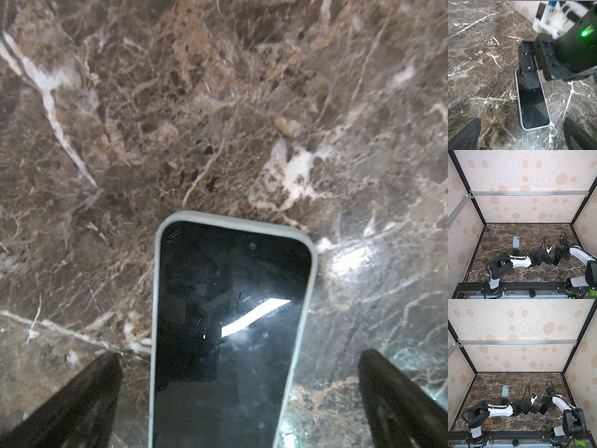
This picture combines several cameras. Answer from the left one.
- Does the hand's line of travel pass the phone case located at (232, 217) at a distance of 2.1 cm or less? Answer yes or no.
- no
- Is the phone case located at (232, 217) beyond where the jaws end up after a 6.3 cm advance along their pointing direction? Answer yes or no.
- no
